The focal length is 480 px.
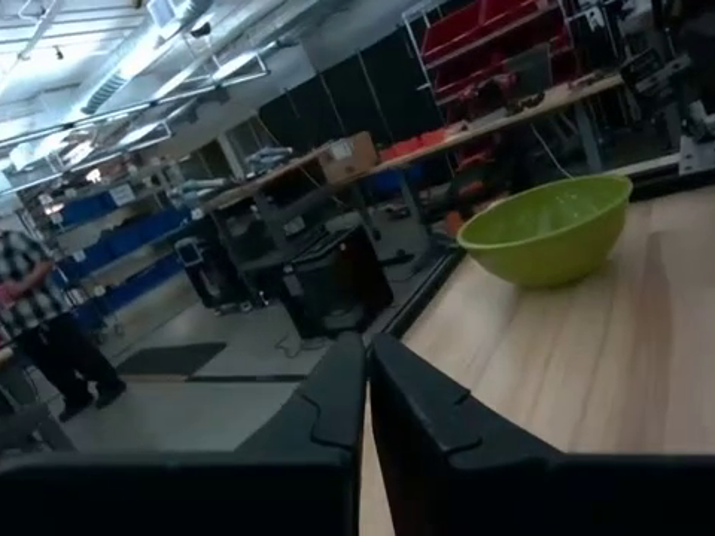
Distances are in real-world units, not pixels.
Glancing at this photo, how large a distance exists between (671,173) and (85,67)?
17.619 feet

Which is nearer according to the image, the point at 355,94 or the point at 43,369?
the point at 43,369

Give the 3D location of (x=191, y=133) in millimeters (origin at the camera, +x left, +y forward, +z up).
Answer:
(1763, 5026, 1427)

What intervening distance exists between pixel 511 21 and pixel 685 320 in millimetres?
3479

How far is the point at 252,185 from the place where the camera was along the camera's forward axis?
3.446m

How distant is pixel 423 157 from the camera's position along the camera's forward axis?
2.775m

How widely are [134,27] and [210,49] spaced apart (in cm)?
69.9

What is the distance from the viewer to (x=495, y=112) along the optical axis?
107.82 inches

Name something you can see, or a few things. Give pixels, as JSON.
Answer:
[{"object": "person", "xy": [18, 291]}, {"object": "green bowl", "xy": [545, 228]}]

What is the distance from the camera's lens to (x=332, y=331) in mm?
2684

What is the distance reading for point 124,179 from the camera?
4.830m

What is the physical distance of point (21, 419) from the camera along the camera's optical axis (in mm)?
1957

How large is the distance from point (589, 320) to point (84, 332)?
3.590 meters

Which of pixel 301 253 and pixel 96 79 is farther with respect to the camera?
pixel 96 79

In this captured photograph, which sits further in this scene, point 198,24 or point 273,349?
point 198,24

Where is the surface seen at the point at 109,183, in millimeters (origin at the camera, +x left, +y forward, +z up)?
(2513, 4745, 852)

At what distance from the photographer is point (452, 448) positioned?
0.200 ft

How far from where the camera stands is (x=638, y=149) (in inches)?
122.10
